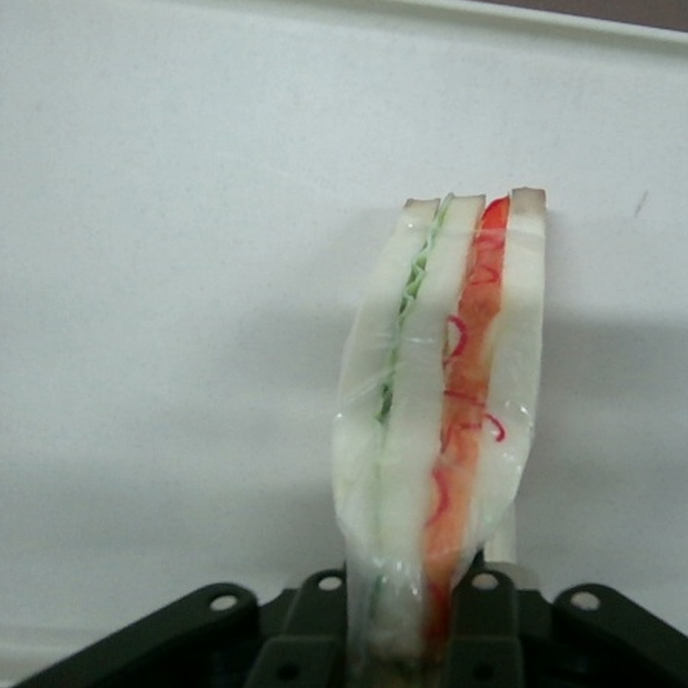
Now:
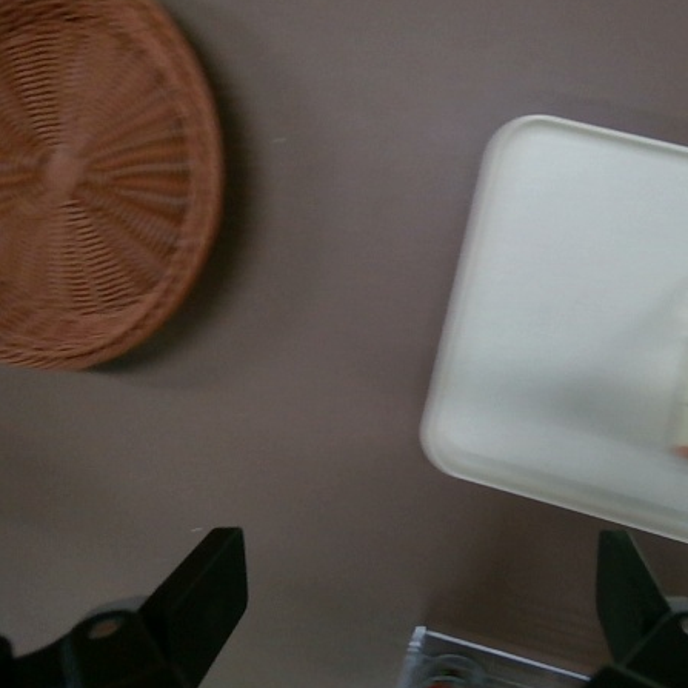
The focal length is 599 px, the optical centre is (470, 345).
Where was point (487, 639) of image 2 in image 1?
out of view
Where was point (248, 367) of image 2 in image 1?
out of view
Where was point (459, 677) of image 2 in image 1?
out of view
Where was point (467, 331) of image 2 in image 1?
out of view
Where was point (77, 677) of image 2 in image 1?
on the gripper
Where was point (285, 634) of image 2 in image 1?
out of view
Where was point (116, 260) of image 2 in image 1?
out of view
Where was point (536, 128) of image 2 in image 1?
out of view
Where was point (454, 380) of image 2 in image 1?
out of view
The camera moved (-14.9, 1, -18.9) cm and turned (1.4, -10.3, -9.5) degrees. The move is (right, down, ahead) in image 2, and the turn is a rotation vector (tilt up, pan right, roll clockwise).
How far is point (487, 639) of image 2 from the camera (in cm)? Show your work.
Same point in image 1: out of view, so can't triangulate
Estimated depth ≈ 47.8 cm
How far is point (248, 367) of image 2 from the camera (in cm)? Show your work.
Same point in image 1: out of view, so can't triangulate
Estimated depth ≈ 47.0 cm
